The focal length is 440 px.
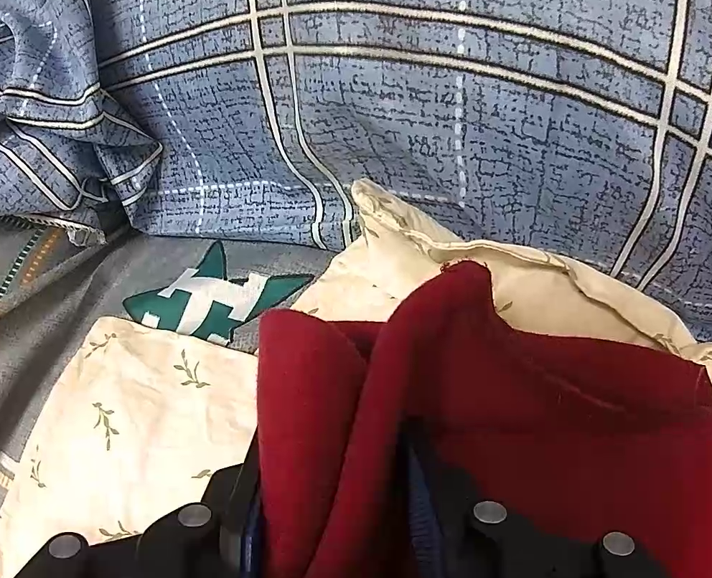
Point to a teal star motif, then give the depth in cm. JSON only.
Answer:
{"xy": [213, 300], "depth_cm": 20.6}

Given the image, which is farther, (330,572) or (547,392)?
(547,392)

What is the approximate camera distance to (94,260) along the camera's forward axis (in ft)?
0.74

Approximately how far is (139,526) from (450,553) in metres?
0.12

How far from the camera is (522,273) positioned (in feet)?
0.53

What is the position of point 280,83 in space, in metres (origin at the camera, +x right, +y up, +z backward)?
(-0.028, 0.080, -0.155)

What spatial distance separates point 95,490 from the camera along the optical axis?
0.464ft

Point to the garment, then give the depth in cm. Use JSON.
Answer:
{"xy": [579, 472], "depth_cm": 11.7}

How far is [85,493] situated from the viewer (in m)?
0.14

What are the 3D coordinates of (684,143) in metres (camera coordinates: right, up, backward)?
(0.102, 0.047, -0.103)

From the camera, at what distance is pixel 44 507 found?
0.14 m

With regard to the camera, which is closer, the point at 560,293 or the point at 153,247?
the point at 560,293

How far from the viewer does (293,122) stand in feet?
0.54

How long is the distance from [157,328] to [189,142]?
3.83 inches

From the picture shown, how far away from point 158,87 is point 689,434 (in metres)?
0.27

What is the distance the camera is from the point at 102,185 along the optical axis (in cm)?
21.8

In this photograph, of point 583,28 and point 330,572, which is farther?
point 583,28

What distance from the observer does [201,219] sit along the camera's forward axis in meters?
0.23

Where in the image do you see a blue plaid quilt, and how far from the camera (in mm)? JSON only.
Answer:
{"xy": [471, 77], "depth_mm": 126}
